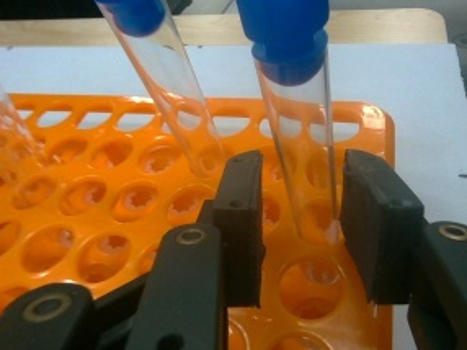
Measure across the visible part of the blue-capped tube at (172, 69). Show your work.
Actual size ≈ 1.3 cm
Opposite edges: (146, 85), (188, 60)
Apparent size = √((188 − 146)² + (85 − 60)²) = 49 px
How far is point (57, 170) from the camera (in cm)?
14.4
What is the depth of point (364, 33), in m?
0.314
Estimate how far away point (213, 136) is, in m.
0.120
